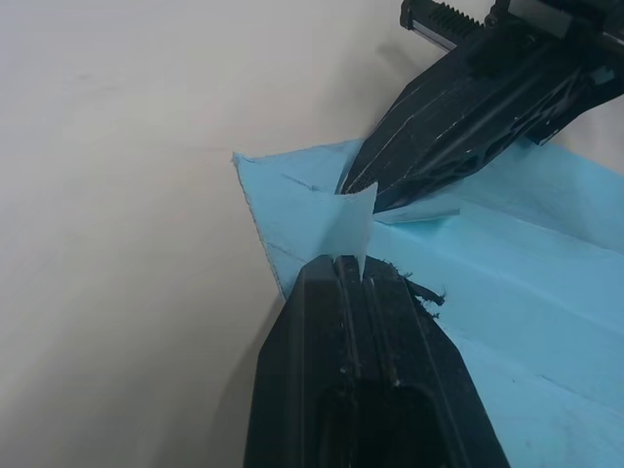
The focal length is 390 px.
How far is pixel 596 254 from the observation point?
12.5cm

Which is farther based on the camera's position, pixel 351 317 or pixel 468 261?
pixel 468 261

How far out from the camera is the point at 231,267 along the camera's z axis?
105mm

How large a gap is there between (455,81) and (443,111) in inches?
0.46

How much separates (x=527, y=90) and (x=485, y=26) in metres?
0.026

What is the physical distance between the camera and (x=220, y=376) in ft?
0.288

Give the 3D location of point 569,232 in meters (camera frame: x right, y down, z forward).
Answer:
(0.087, 0.000, 0.128)

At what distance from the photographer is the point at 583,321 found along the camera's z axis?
10.7 centimetres

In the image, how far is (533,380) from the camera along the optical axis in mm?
95

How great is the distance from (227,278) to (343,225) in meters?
0.034

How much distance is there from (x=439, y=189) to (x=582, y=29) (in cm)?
5.6

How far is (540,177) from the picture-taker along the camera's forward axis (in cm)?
14.2

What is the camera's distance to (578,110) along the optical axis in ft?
0.386

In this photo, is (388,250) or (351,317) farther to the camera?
(388,250)

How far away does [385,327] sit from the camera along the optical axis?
0.207 feet

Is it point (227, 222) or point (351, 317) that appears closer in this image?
point (351, 317)

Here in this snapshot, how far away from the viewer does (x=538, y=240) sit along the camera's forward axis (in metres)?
0.120

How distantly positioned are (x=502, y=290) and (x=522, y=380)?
2.3cm

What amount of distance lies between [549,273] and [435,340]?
0.071 metres

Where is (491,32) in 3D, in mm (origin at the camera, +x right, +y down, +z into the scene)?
(53, -59, 112)

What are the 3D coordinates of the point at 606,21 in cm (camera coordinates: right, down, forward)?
(7.8, -5.6, 10.0)
